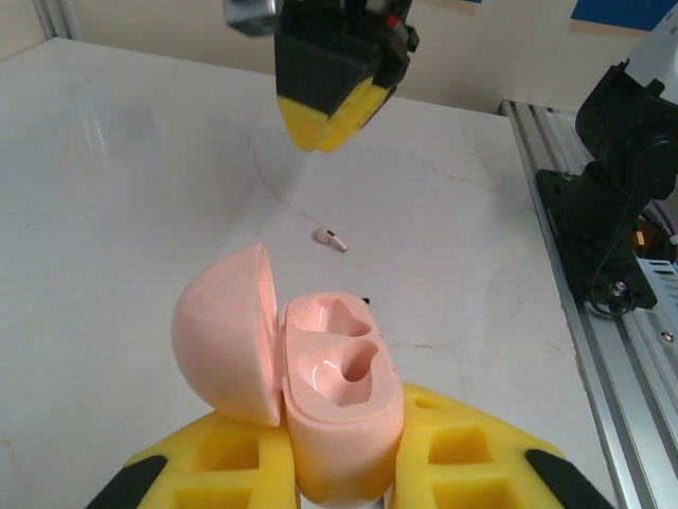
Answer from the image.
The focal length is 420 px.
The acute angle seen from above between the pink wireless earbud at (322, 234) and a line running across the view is 38 degrees.
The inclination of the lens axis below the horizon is 44 degrees.
